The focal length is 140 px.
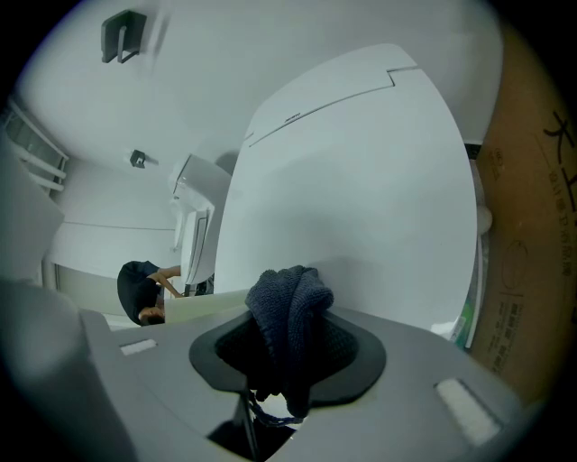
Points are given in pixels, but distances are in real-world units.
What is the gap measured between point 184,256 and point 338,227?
0.929 meters

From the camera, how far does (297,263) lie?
0.137 meters

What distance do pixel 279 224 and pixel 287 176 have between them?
0.215ft

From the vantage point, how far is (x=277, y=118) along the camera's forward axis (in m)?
0.227

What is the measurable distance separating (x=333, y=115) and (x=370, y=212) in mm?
143

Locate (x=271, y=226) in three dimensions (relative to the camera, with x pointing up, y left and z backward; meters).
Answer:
(0.010, 0.022, -0.175)

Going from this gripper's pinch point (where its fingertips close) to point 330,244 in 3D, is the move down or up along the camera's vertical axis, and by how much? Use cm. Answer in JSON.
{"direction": "up", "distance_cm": 4.4}

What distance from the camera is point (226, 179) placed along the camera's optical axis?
2.280 feet

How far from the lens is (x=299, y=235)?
14.2 centimetres

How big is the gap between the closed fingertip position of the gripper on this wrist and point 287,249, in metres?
0.057

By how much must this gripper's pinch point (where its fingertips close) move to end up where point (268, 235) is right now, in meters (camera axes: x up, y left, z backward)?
(0.051, 0.020, -0.070)

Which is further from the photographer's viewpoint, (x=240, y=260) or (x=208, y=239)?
(x=208, y=239)

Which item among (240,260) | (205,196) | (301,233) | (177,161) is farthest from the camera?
(177,161)

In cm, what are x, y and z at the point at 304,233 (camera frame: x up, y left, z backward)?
(0.1, -1.6, -13.8)

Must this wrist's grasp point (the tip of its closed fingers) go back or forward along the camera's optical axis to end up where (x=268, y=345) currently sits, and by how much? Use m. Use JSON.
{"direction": "back", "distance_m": 0.035}

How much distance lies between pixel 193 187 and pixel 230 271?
58.9cm

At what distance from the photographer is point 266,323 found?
7.5 cm

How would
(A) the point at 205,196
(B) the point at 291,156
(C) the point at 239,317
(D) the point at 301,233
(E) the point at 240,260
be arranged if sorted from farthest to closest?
(A) the point at 205,196 → (E) the point at 240,260 → (B) the point at 291,156 → (D) the point at 301,233 → (C) the point at 239,317

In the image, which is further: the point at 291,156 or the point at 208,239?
the point at 208,239

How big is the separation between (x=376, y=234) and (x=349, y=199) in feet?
0.125

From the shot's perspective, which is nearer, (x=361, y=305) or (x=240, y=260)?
(x=361, y=305)

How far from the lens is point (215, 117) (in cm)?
46.8

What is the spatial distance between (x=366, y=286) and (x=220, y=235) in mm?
296

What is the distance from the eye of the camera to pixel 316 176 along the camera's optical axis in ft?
0.460

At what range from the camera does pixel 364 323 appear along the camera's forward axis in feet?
0.212

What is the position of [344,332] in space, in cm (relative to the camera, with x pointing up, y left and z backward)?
(-5.3, -3.1, -6.2)

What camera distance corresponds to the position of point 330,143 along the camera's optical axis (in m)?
0.135
